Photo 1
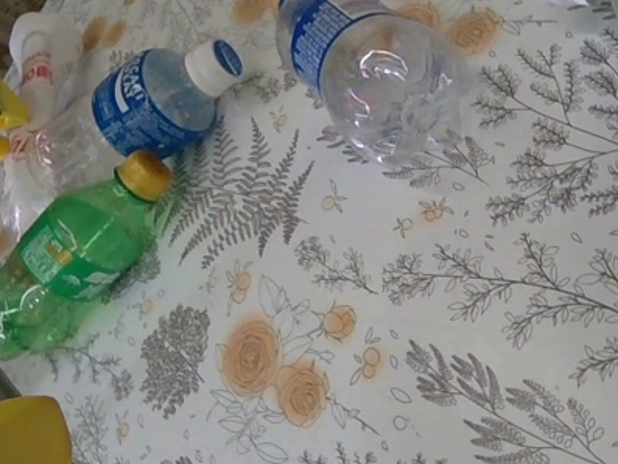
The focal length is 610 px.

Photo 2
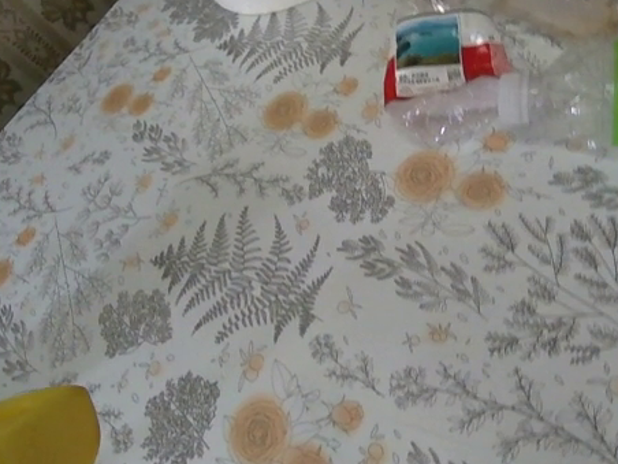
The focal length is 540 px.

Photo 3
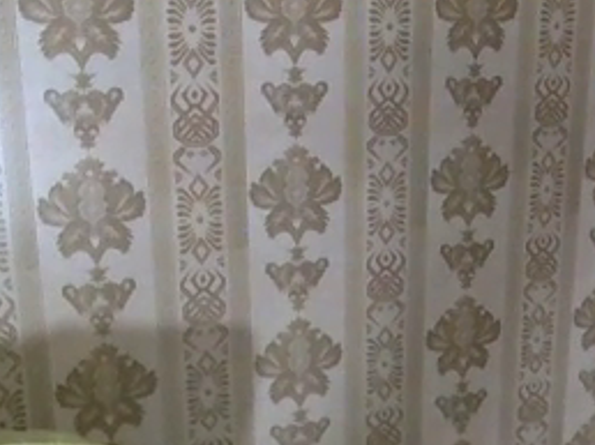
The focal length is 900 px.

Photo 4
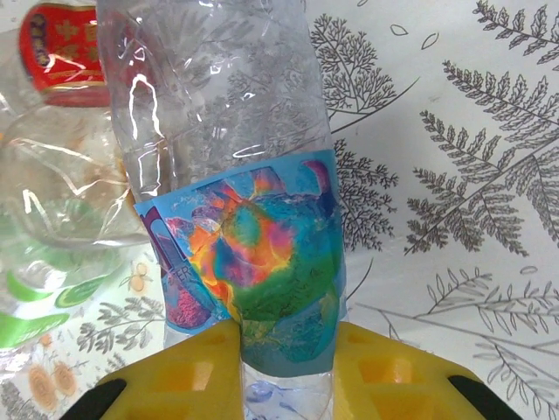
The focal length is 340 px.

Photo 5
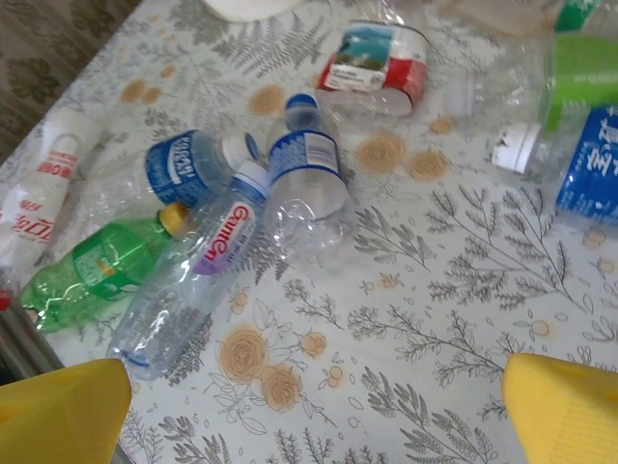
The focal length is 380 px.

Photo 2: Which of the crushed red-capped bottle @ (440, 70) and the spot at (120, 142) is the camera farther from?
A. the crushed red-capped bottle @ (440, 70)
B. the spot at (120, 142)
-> B. the spot at (120, 142)
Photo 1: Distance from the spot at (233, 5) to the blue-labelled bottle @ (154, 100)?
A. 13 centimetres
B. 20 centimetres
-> A. 13 centimetres
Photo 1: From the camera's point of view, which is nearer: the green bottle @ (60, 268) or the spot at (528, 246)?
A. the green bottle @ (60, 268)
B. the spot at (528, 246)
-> B. the spot at (528, 246)
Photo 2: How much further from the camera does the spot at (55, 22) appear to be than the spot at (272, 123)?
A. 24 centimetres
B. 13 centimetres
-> A. 24 centimetres
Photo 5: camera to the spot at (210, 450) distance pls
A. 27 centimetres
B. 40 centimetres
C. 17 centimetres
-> A. 27 centimetres
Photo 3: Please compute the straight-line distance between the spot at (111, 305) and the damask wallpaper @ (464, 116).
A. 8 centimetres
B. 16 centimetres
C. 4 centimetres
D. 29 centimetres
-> D. 29 centimetres
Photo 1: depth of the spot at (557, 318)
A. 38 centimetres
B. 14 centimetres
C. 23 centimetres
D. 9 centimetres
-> C. 23 centimetres
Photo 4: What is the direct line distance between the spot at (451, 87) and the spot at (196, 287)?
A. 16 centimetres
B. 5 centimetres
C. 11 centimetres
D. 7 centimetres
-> C. 11 centimetres
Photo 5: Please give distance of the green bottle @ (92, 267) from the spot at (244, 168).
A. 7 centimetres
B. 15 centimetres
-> B. 15 centimetres
